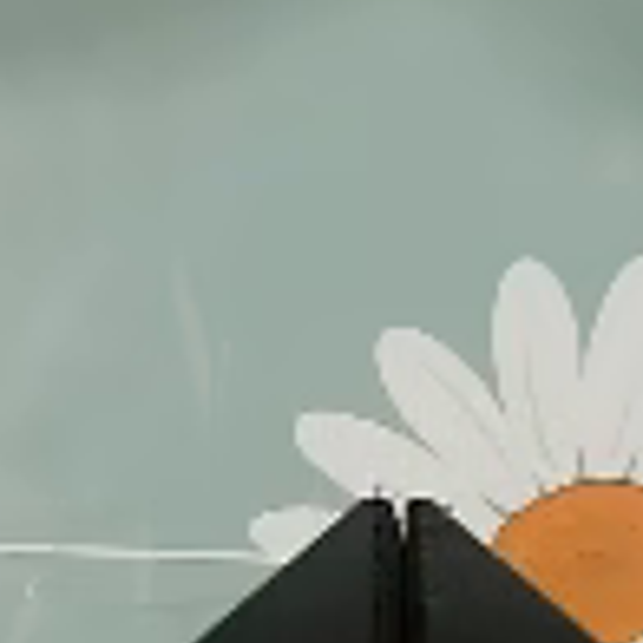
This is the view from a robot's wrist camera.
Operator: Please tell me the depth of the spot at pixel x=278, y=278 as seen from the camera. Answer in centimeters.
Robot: 25.1 centimeters
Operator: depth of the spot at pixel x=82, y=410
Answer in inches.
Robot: 10.3 inches
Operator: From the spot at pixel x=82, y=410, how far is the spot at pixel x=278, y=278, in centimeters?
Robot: 4.0 centimeters
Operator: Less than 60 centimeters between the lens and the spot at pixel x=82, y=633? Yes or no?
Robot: yes
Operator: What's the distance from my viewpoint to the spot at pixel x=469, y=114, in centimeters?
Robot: 24.0 centimeters
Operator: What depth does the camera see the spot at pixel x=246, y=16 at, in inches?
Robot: 9.2 inches
